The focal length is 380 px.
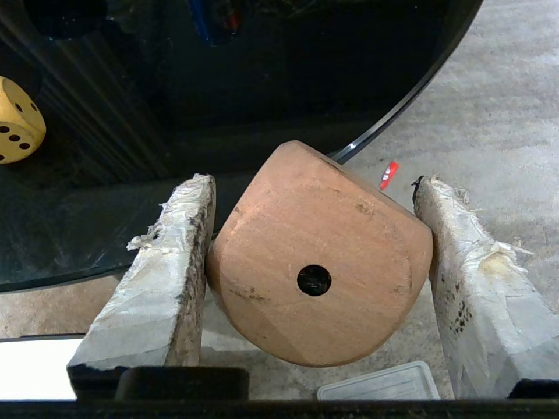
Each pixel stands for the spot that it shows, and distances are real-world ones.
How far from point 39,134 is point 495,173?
2.393 feet

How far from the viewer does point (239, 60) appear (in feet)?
1.066

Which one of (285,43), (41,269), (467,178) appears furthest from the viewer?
(467,178)

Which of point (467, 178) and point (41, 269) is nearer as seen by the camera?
point (41, 269)

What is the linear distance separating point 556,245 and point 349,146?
0.578 m

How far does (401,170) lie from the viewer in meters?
0.733

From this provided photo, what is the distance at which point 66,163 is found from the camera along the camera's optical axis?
302 mm

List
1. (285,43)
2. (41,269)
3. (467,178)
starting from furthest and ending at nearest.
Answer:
(467,178) → (285,43) → (41,269)

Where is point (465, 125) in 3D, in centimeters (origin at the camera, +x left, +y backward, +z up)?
(-37.7, -75.5, 16.9)

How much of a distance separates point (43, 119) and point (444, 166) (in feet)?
2.169

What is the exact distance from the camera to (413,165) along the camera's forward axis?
734mm

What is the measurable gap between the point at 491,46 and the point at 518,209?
38.9 centimetres

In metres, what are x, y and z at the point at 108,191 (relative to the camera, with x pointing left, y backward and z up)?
(0.131, -0.288, 0.013)

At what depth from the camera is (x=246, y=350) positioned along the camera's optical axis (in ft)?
2.123

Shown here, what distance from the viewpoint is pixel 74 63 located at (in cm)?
34.4

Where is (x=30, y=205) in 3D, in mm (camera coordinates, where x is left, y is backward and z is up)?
(193, -291, 3)

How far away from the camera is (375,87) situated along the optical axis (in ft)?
0.989

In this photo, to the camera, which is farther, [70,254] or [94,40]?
[94,40]

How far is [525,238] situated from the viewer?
0.659 metres

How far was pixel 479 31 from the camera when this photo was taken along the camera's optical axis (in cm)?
84.4

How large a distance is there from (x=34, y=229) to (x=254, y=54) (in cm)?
22.5

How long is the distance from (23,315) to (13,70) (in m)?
0.546

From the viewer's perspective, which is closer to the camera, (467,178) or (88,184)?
(88,184)
